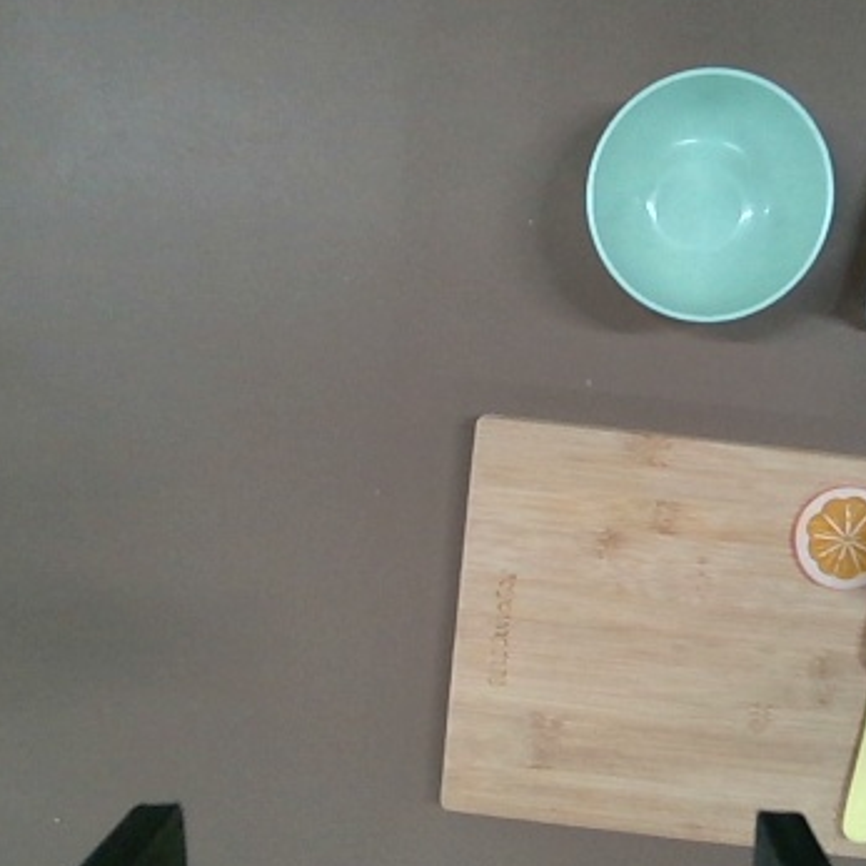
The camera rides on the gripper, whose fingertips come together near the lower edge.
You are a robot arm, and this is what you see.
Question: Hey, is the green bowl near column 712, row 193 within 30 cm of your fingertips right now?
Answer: No.

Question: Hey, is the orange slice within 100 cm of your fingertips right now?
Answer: Yes.

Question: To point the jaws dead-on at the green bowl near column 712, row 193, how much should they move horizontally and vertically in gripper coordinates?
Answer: 10.3 cm to the right, then 17.1 cm up.

